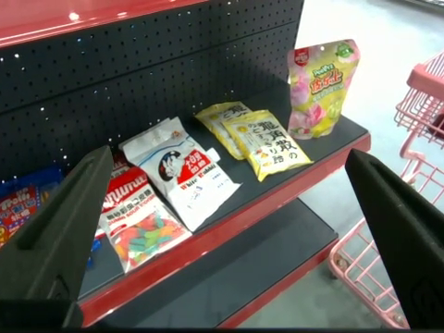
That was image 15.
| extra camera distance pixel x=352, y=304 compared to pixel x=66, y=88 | 16.1 in |
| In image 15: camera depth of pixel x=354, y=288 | 34.0 in |
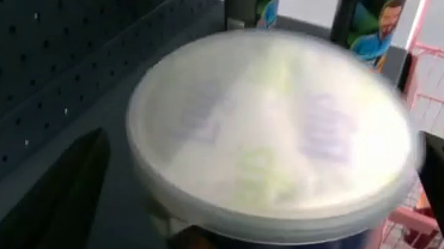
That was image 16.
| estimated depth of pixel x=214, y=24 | 22.8 in |
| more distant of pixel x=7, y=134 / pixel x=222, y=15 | pixel x=222, y=15 |
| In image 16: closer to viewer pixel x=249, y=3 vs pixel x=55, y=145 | pixel x=55, y=145 |
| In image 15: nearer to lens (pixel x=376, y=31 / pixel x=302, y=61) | pixel x=302, y=61 |
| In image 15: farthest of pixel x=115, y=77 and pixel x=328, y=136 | pixel x=328, y=136 |
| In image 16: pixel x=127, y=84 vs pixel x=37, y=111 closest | pixel x=37, y=111 |
